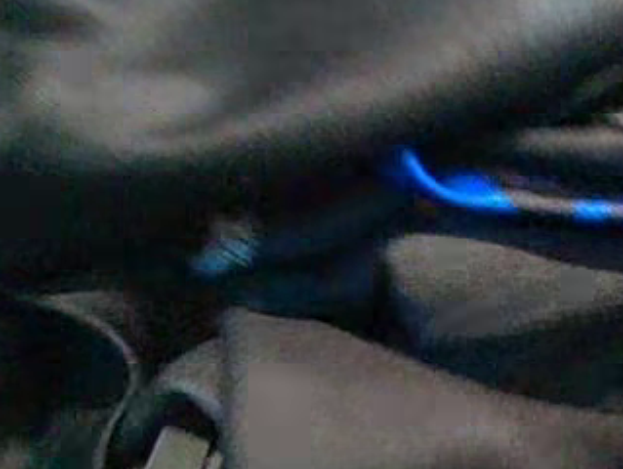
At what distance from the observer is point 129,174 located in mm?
88

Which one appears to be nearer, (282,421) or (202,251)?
(282,421)

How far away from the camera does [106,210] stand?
0.09 metres

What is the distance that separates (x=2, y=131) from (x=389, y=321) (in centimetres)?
4.6

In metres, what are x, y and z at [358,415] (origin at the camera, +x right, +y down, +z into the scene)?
(0.004, 0.017, 0.073)

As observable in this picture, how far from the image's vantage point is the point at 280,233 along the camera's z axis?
93 millimetres

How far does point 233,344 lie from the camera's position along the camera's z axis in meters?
0.09

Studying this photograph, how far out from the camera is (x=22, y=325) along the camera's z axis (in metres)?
0.10

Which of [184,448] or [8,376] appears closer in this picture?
[184,448]

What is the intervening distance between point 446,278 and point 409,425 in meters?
0.02

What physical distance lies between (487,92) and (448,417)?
35 millimetres

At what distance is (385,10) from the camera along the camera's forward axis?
0.305 feet

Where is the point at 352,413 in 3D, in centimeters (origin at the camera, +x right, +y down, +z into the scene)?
(0.4, 1.7, 7.3)

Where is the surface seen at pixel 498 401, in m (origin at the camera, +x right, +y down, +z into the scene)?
(0.019, 0.017, 0.077)

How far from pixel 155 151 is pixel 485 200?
36 mm

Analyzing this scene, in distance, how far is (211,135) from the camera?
8.8 cm

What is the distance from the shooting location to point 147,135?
0.288 ft

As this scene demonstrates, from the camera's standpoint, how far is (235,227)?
94mm

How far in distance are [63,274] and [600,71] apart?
0.07 metres

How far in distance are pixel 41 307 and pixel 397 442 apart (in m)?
0.05
